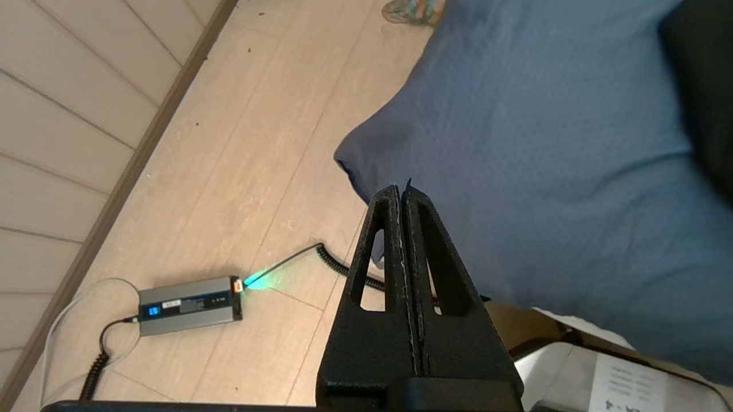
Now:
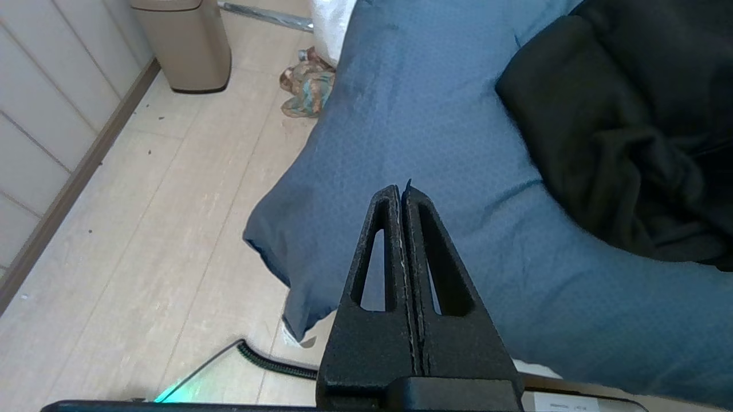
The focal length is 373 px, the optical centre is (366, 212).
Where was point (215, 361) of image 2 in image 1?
[296, 258]
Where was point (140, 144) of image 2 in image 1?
[241, 41]
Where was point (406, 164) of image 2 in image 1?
[519, 114]
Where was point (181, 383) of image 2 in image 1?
[267, 271]
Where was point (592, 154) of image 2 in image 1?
out of view
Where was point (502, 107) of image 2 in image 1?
[655, 55]
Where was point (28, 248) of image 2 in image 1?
[149, 133]
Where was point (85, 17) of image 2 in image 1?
out of view
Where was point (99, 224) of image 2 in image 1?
[204, 118]
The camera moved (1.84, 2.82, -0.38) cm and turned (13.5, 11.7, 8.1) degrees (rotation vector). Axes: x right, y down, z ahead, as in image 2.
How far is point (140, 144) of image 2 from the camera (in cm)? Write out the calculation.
Match in image 1: (241, 41)
Lens distortion: small
Without the rotation = (241, 41) rotated by (-13.5, -11.7, -8.1) degrees = (144, 152)
Disparity in y = 152 - 144 = 8 px, too small to triangulate
Estimated depth ≈ 132.7 cm
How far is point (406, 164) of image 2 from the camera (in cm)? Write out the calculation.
Match in image 1: (519, 114)
Lens distortion: small
Without the rotation = (519, 114) rotated by (-13.5, -11.7, -8.1) degrees = (424, 193)
Disparity in y = 193 - 164 = 29 px
Pixels from centre = 193 - 212 = -19 px
Depth = (focal length · move down - pixels from centre · move ahead) / disparity = (373 · 2.82 - (-19) · (-0.38)) / 29 = (1051.86 - 7.22) / 29 = 1044.64 / 29 = 36.0 cm
